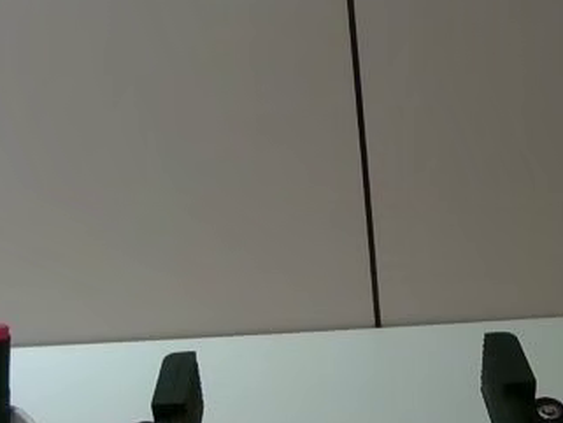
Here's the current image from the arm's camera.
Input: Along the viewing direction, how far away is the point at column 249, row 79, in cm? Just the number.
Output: 44
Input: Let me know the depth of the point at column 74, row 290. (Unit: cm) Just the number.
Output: 53
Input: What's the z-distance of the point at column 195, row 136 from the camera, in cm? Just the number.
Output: 46
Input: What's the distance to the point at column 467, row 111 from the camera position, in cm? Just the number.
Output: 43
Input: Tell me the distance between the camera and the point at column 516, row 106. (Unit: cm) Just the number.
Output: 43
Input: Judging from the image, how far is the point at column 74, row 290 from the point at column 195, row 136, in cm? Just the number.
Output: 16
